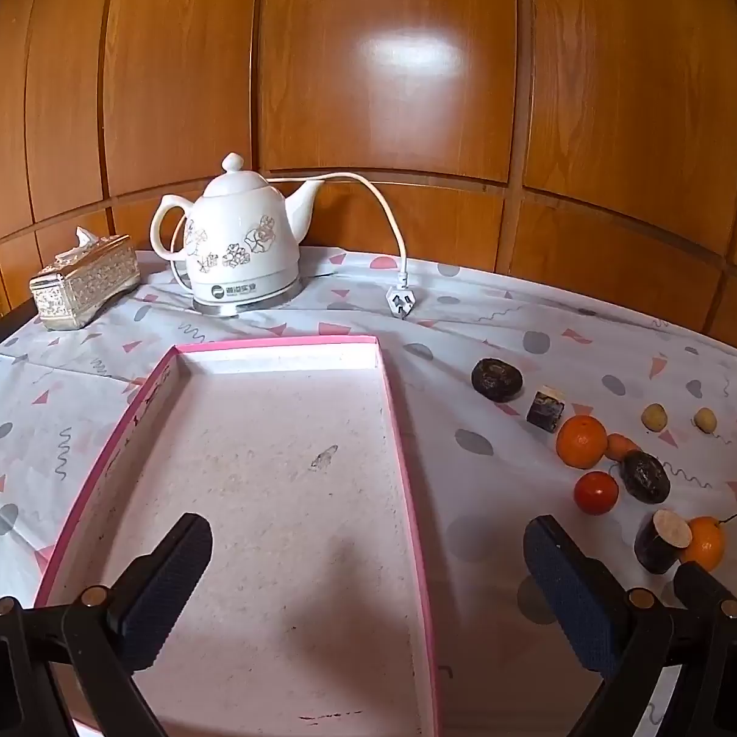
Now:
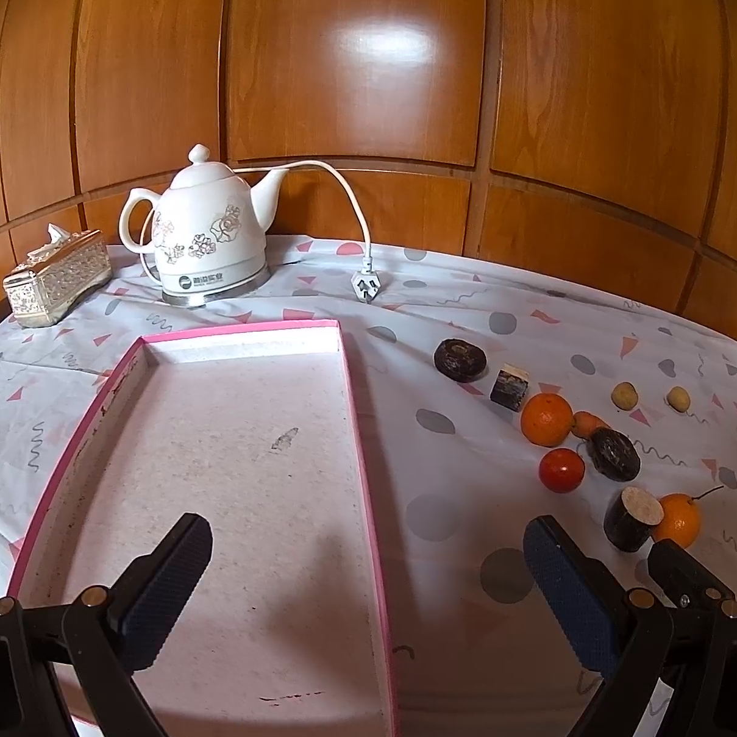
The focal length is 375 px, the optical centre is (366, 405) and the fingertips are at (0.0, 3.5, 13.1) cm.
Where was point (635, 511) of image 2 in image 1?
[665, 534]
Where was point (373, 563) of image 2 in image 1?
[418, 586]
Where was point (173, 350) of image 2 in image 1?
[207, 361]
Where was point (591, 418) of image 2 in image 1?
[623, 440]
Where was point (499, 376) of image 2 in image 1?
[536, 397]
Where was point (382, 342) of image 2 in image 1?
[419, 360]
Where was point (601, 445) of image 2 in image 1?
[634, 468]
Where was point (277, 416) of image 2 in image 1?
[315, 432]
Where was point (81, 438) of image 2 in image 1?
[113, 448]
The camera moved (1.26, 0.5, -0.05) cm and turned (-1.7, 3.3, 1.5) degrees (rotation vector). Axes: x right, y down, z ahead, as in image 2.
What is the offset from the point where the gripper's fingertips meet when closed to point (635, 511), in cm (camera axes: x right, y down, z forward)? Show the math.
Same point in image 1: (665, 534)
Lens distortion: too large to triangulate
Depth by eye ~ 17.6 cm
Right of the camera ~ 16.1 cm
Down from the camera ~ 6.3 cm
Offset = (right, down, depth) - fingertips = (16.1, 6.3, 17.6) - (0.0, 3.5, 13.1) = (16.1, 2.8, 4.5) cm
Between the fingers? no
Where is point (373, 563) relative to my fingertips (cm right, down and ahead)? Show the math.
Same point in image 1: (418, 586)
Lens distortion: too large to triangulate
Depth by eye ~ 14.8 cm
Right of the camera ~ 0.3 cm
Down from the camera ~ 6.6 cm
Offset = (right, down, depth) - fingertips = (0.3, 6.6, 14.8) - (0.0, 3.5, 13.1) = (0.3, 3.1, 1.7) cm
Between the fingers? no
